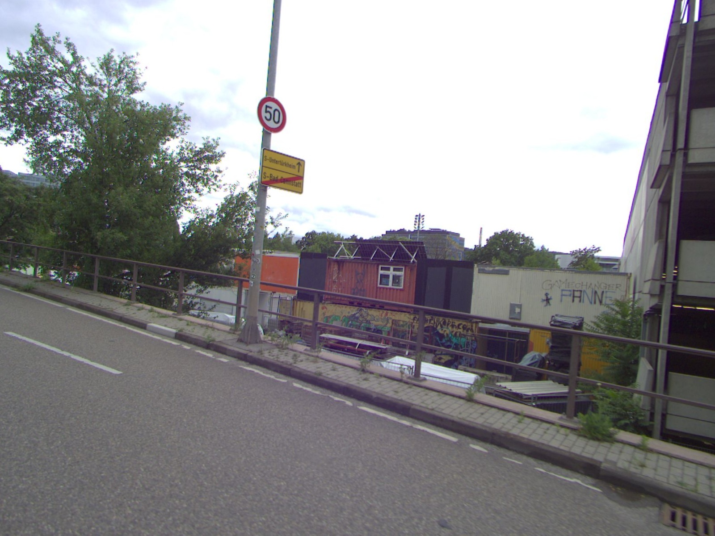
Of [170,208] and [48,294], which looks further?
[170,208]

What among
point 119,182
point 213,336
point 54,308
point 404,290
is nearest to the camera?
point 213,336

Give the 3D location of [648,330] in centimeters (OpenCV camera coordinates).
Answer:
(815, 170, 1242)

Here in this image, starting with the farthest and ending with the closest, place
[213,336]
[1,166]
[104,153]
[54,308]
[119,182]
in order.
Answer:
[1,166]
[119,182]
[104,153]
[54,308]
[213,336]

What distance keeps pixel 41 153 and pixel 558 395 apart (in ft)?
59.5

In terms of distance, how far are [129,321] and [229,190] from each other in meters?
7.61

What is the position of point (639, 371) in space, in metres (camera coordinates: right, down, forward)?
(8.43, 2.98, 13.22)

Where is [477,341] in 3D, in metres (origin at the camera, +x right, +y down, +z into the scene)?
(6.18, 3.64, 22.63)

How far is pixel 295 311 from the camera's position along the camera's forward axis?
28647 mm

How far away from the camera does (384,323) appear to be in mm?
25444

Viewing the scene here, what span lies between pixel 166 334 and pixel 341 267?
1894 cm

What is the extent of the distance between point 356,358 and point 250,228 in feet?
18.1

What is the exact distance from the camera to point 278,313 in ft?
112

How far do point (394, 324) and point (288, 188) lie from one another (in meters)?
18.1

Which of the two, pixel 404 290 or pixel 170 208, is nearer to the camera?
pixel 170 208

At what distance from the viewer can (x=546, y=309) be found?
21.3m

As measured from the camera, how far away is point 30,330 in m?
7.39

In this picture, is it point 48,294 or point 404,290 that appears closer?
point 48,294

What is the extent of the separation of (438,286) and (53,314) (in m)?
18.3

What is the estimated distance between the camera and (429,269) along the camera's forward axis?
79.5 ft

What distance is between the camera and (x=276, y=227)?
15915mm

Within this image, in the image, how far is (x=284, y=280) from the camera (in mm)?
29254

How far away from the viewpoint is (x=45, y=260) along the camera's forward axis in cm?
1606
